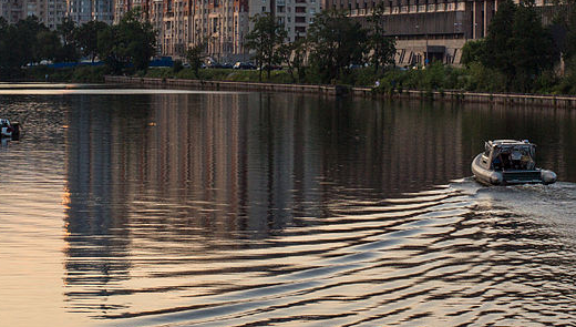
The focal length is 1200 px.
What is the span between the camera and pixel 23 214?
4577 cm

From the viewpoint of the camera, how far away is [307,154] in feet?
248

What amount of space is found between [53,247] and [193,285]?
8118 millimetres

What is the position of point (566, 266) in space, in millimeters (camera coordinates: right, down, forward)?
(8095, 2989, 34905)

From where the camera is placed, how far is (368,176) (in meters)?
61.3

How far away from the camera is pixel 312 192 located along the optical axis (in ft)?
177

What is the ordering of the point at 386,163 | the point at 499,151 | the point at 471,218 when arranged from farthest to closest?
the point at 386,163, the point at 499,151, the point at 471,218

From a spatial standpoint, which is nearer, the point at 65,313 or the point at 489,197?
the point at 65,313

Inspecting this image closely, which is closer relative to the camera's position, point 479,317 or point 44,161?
point 479,317

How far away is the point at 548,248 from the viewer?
3821 cm

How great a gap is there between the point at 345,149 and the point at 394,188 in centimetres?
2452

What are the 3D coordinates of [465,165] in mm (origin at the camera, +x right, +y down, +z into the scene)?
(9979, 122, 67209)

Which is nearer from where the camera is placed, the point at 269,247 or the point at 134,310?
the point at 134,310

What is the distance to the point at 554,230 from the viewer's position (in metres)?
42.2

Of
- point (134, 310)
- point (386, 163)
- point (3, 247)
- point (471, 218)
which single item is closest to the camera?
point (134, 310)

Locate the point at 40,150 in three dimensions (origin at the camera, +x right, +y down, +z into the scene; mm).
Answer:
(-16322, -881, 79049)

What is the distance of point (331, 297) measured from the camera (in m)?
29.8

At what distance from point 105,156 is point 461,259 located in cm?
4102

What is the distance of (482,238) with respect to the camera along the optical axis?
40.3 meters

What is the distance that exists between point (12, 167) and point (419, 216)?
2888 centimetres

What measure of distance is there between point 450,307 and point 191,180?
3237cm

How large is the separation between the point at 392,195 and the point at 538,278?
19.9 m

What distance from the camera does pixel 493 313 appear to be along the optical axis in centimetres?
2850
